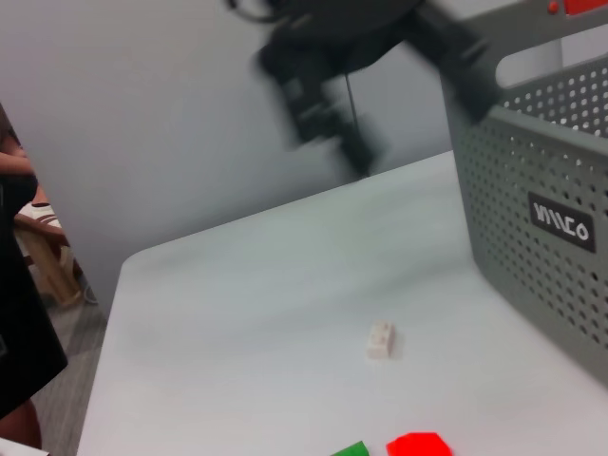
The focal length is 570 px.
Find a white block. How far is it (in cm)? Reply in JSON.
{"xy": [380, 340], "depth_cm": 43.0}
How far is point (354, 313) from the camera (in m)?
0.476
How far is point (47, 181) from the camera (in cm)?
72.5
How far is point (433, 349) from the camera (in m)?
0.411
